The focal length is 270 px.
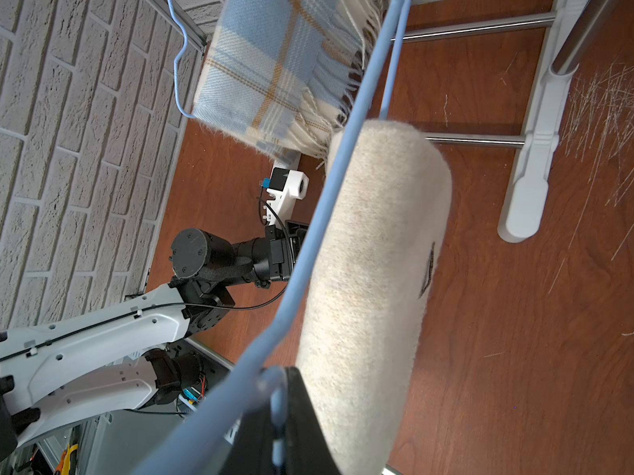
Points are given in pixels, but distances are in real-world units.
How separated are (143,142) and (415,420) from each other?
32.07 inches

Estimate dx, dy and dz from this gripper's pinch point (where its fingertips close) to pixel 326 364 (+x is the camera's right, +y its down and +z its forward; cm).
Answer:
(1.7, 2.3, 7.2)

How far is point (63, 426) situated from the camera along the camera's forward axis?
0.982 ft

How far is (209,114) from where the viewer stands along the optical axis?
29.0 centimetres

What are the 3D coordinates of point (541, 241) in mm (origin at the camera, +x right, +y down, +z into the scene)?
(292, 4, 398)

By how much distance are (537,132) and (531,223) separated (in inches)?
4.29

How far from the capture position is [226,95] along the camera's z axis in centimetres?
29.2

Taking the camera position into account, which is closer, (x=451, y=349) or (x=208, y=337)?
(x=451, y=349)

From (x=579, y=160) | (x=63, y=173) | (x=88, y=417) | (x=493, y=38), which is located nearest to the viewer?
(x=88, y=417)

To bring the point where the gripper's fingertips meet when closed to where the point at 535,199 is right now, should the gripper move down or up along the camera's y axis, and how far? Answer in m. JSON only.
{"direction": "up", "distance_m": 0.094}

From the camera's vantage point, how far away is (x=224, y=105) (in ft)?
0.973

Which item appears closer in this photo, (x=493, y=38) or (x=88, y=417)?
(x=88, y=417)

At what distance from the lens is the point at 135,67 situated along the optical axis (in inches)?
23.34

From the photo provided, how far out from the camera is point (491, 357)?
40.0 centimetres

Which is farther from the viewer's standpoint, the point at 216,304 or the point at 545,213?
the point at 545,213

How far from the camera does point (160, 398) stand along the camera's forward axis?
459 millimetres

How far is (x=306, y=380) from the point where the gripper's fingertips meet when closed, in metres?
0.079

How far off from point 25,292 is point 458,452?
854 mm

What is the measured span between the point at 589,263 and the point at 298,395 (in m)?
0.449

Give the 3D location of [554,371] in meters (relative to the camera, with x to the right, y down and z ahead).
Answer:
(0.291, 0.155, 0.378)

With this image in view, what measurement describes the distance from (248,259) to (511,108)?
0.430m

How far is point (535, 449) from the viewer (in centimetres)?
37.5

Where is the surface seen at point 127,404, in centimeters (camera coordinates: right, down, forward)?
(-30.0, 24.7, 38.8)

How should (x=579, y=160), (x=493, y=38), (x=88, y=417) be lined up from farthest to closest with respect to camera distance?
(x=493, y=38) → (x=579, y=160) → (x=88, y=417)

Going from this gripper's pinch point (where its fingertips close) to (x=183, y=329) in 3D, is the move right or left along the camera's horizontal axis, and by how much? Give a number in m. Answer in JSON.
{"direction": "left", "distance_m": 0.166}

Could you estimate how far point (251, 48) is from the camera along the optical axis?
0.286m

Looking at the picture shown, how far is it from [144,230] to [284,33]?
2.136ft
